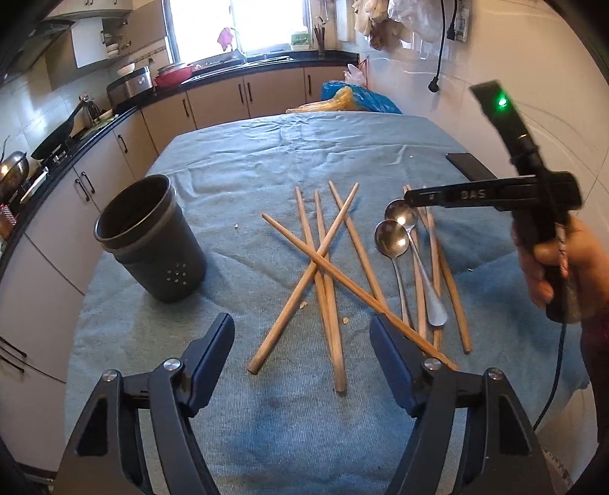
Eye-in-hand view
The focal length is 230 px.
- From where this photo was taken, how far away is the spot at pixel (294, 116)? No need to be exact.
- 49 centimetres.
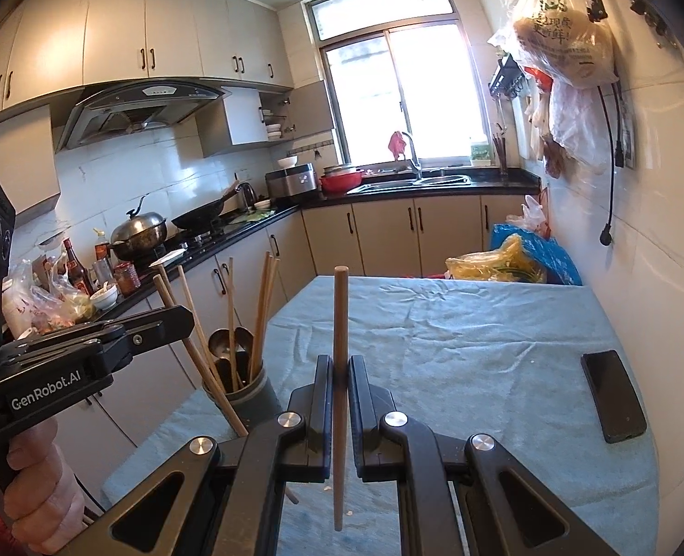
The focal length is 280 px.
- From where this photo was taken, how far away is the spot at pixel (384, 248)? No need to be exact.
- 168 centimetres.
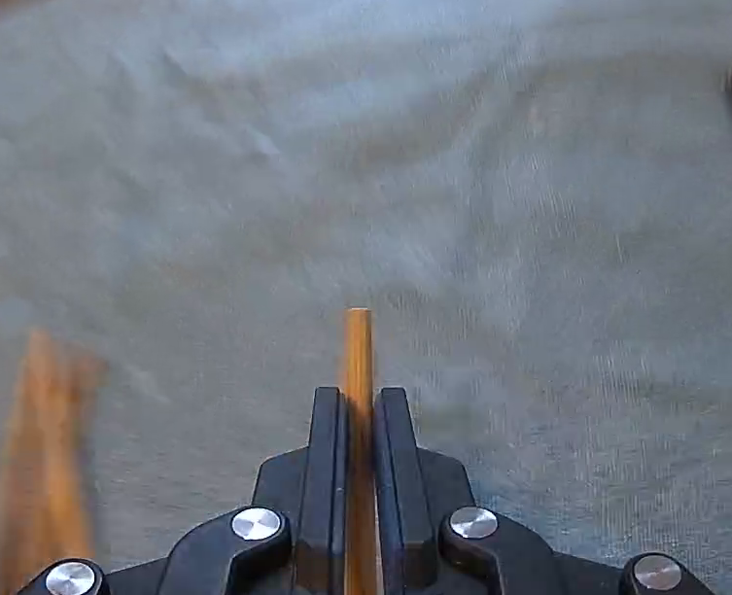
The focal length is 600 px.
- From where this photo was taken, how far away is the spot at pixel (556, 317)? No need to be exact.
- 19 centimetres.
